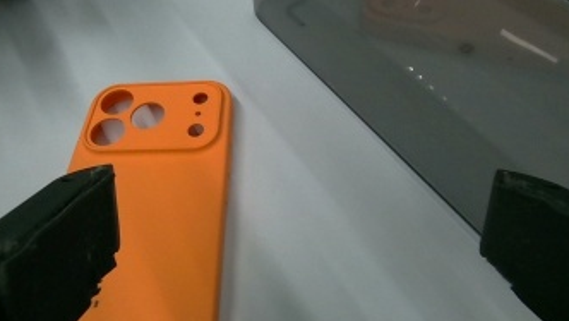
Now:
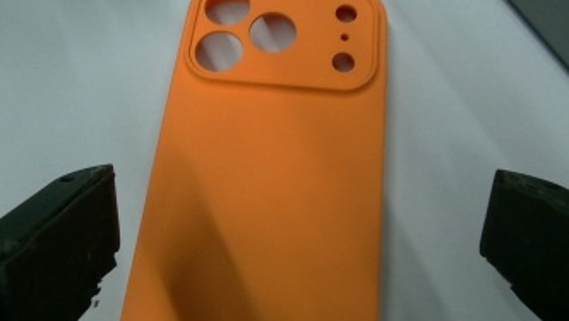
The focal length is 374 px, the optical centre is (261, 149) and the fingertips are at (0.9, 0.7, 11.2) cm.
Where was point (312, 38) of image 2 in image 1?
[175, 116]
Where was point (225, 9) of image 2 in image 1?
[117, 104]
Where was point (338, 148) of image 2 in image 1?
[190, 188]
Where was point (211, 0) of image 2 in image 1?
[107, 99]
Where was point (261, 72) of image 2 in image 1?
[137, 142]
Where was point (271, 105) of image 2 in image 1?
[144, 164]
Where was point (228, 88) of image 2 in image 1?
[113, 155]
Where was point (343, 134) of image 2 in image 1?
[194, 178]
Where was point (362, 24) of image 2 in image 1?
[211, 104]
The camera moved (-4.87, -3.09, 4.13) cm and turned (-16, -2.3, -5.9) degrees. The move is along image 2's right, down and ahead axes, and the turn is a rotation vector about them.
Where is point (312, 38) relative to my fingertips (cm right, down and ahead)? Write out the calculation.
Match in image 1: (175, 116)
Lens distortion: small
With the camera's turn undone = (175, 116) rotated by (16, 2.3, 5.9) degrees = (195, -3)
Disparity in x = 195 − 312 = -117 px
Pixels from centre = 195 − 261 = -66 px
Depth = (focal length × move right − pixels from centre × move ahead) / disparity = (374 × (-4.87) − (-66) × 4.13) / (-117) = (-1821.38 − (-272.58)) / (-117) = -1548.8 / (-117) = 13.2 cm
Right of the camera = (x − centre x) × depth / focal length = (312 − 261) × 13.2 / 374 = 1.8 cm
Down from the camera = (y − centre y) × depth / focal length = (38 − 149) × 13.2 / 374 = -3.9 cm
Offset = (right, down, depth) − fingertips = (1.8, -3.9, 13.2) − (0.9, 0.7, 11.2) = (0.9, -4.6, 2.0) cm
Between the fingers? no
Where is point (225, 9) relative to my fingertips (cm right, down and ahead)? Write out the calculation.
Match in image 1: (117, 104)
Lens distortion: small
With the camera's turn undone = (117, 104) rotated by (16, 2.3, 5.9) degrees = (134, -22)
Disparity in x = 134 − 225 = -91 px
Pixels from centre = 134 − 261 = -127 px
Depth = (focal length × move right − pixels from centre × move ahead) / disparity = (374 × (-4.87) − (-127) × 4.13) / (-91) = (-1821.38 − (-524.51)) / (-91) = -1296.87 / (-91) = 14.3 cm
Right of the camera = (x − centre x) × depth / focal length = (225 − 261) × 14.3 / 374 = -1.4 cm
Down from the camera = (y − centre y) × depth / focal length = (9 − 149) × 14.3 / 374 = -5.4 cm
Offset = (right, down, depth) − fingertips = (-1.4, -5.4, 14.3) − (0.9, 0.7, 11.2) = (-2.3, -6.1, 3.1) cm
Between the fingers? no
